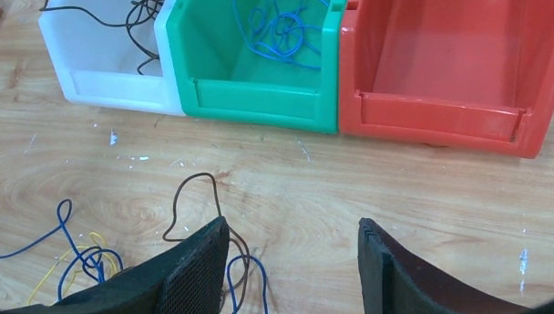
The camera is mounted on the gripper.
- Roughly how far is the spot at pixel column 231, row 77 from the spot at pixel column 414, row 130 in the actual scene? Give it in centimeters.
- Roughly 16.8 centimeters.
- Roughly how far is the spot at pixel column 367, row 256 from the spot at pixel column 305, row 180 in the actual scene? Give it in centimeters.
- Roughly 16.1 centimeters.
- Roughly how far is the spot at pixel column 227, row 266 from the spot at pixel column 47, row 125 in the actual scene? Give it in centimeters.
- Roughly 24.9 centimeters.
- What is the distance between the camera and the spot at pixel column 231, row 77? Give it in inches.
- 13.4 inches from the camera.
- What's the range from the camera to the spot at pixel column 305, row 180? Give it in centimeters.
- It's roughly 28.3 centimeters from the lens.
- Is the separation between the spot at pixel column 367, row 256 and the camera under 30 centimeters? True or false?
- true
